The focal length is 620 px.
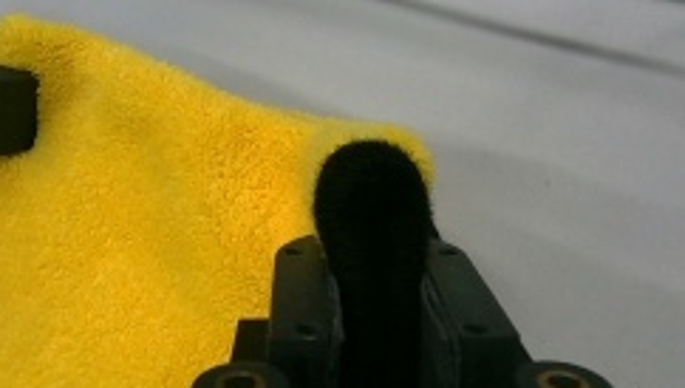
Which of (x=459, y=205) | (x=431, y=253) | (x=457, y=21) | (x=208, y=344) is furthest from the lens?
(x=457, y=21)

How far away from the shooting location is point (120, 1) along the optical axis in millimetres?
239

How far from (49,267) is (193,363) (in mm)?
63

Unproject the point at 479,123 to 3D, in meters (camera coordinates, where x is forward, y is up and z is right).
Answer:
(0.154, 0.017, 0.033)

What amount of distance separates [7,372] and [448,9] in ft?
0.502

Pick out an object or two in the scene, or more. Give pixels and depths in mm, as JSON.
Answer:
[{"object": "yellow cloth", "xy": [97, 276], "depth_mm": 153}]

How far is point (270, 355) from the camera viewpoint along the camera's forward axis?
0.072 meters

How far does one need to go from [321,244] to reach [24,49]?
0.103m

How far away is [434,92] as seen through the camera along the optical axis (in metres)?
0.164

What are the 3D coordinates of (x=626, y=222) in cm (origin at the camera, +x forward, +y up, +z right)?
(12.9, -0.6, 5.8)

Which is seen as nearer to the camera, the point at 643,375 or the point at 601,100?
the point at 643,375

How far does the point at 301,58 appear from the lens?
0.188m

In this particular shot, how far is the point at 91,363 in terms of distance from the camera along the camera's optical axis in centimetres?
13.4

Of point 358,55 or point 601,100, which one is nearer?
point 601,100

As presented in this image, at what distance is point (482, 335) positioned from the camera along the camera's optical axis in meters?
0.073

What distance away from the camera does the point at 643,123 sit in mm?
141

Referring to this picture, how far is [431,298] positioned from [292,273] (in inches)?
0.81

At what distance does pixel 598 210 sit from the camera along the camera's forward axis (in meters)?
0.132
